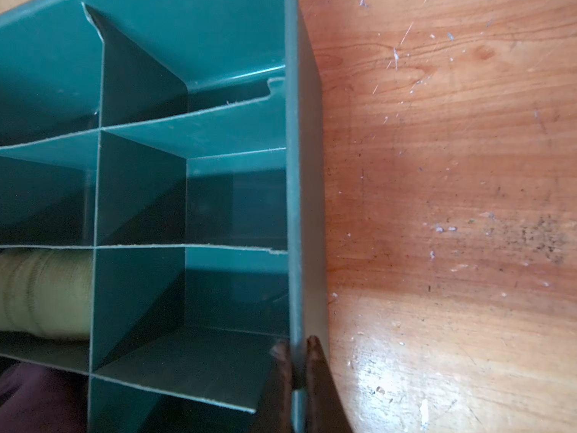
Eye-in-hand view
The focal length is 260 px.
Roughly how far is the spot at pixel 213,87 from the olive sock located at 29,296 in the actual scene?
around 169 mm

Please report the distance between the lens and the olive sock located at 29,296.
around 158 mm

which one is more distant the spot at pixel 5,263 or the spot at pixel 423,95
the spot at pixel 5,263

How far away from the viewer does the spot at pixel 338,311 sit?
around 159 mm

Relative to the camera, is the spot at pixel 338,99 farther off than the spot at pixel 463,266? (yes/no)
yes

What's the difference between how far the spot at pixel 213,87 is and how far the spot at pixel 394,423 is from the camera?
around 48 mm

